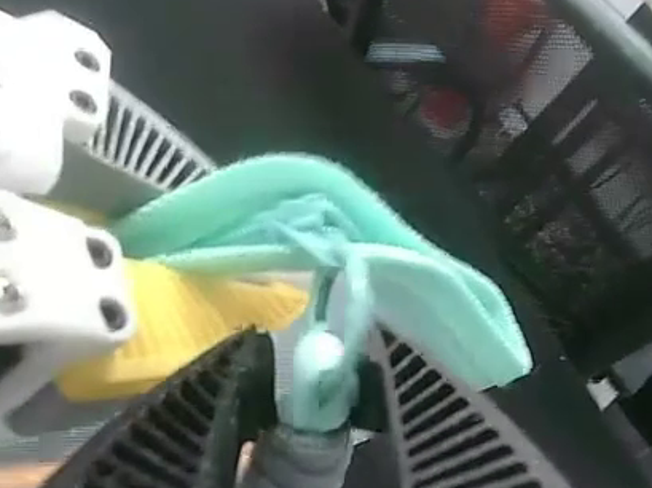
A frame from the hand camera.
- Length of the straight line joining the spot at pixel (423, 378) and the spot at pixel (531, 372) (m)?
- Approx. 0.418 m
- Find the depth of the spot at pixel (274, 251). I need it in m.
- Approx. 0.140 m
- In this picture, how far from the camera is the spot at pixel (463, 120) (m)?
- Approx. 0.759 m
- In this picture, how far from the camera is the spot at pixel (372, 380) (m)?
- Approx. 0.120 m
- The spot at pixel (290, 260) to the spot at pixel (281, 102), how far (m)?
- Approx. 0.438 m
